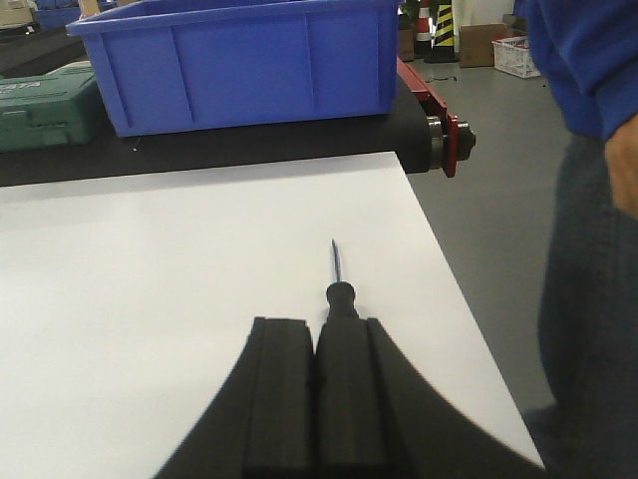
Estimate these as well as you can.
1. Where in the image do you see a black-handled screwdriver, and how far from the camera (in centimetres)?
column 338, row 295, 41.4 centimeters
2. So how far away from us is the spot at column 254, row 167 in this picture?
Roughly 74.7 centimeters
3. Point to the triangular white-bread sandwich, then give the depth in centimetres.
Triangular white-bread sandwich not visible
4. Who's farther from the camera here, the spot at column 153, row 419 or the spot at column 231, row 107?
The spot at column 231, row 107
